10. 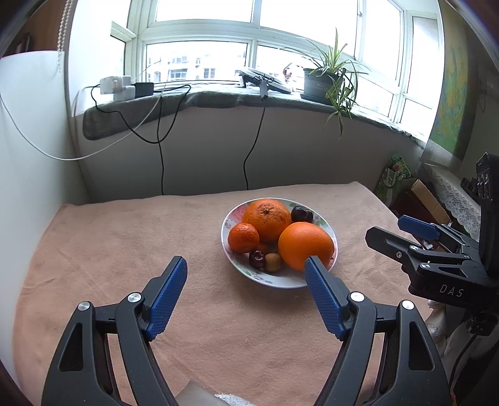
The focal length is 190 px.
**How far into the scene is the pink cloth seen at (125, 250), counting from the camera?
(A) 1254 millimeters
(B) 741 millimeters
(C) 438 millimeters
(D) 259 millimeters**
D

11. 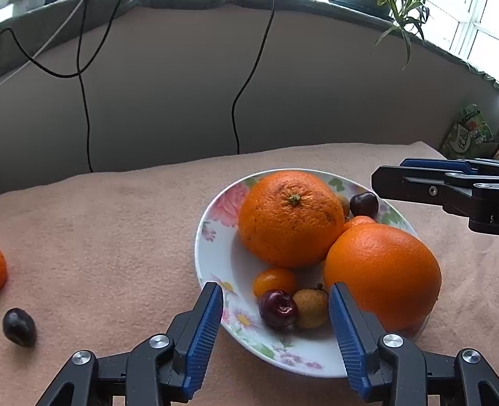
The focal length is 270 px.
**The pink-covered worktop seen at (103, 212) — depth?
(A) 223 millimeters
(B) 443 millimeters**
A

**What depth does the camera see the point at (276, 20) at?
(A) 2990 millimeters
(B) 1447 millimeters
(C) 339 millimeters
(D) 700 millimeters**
C

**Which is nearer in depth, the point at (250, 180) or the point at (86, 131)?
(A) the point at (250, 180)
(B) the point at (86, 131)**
A

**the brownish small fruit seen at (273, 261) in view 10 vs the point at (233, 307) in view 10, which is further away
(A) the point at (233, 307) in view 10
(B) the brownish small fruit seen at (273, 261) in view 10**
B

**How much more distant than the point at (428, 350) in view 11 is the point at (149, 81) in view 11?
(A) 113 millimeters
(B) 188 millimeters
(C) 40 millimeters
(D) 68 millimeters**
B

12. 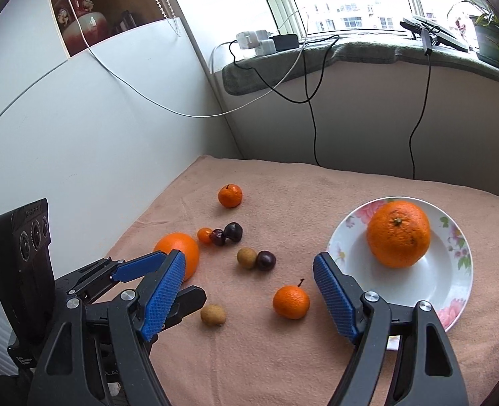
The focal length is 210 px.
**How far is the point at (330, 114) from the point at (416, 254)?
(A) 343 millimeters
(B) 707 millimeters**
A

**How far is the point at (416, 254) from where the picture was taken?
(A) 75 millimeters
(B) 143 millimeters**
B

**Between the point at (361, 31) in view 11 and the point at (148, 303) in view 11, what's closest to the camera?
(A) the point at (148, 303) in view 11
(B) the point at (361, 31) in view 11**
A

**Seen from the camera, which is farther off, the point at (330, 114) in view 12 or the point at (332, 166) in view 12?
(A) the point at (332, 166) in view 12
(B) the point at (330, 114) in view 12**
A

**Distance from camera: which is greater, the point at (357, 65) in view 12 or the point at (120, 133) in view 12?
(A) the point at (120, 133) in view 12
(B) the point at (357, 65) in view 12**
A

